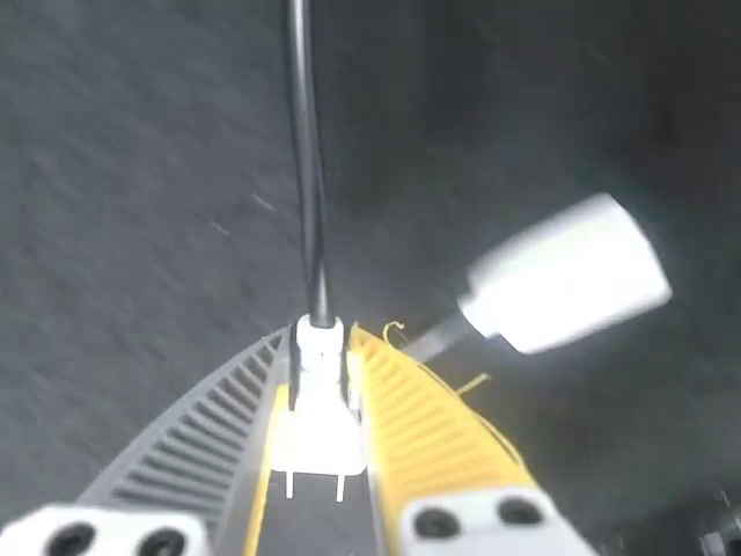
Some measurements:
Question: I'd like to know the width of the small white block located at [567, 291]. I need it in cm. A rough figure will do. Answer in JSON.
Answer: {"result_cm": 6}

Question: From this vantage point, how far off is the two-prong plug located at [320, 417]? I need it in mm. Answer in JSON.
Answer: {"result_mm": 127}

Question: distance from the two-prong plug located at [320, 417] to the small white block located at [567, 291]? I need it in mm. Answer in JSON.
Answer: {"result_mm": 82}

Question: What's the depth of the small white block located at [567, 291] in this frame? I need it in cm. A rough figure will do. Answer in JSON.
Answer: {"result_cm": 16}

